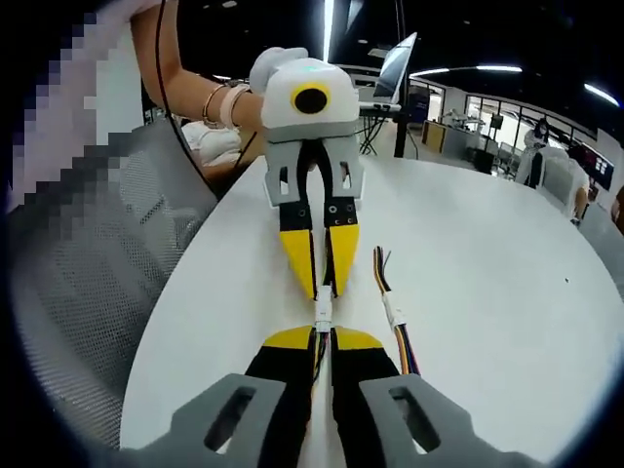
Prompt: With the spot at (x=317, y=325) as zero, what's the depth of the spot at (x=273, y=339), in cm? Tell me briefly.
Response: About -3.8cm.

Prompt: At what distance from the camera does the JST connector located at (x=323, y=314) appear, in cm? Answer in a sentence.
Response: Its depth is about 13.2cm.

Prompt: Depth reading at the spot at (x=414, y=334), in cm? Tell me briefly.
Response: Approximately 13.9cm.

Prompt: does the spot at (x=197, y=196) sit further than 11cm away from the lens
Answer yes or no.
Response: Yes

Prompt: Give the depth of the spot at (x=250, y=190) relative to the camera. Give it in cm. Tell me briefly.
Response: Roughly 34.3cm.

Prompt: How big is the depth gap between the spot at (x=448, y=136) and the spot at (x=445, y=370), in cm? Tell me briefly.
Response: Roughly 313.5cm farther from the camera.

